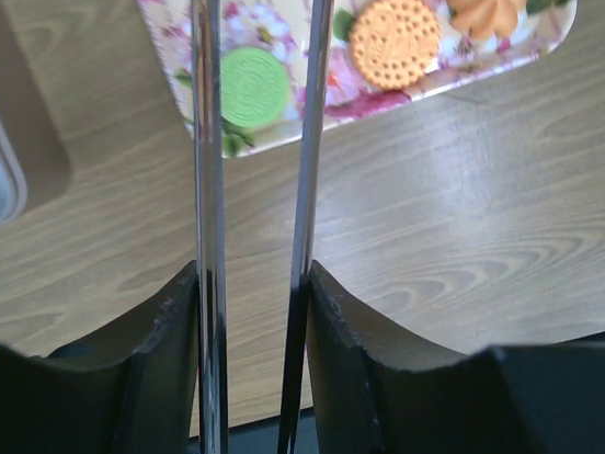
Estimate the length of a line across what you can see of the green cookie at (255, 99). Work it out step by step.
True size ≈ 4.5 cm
Opposite edges: (255, 47), (255, 129)
Apparent size = 129 - 47 = 82 px
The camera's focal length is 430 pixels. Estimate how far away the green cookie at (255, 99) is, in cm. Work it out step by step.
Depth = focal length * true size / apparent size = 430 * 4.5 / 82 = 23.6 cm
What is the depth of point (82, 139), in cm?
26.8
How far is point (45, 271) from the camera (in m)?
0.297
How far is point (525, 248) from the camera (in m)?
0.273
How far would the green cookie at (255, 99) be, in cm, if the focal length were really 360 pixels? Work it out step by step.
Depth = focal length * true size / apparent size = 360 * 4.5 / 82 = 19.8 cm
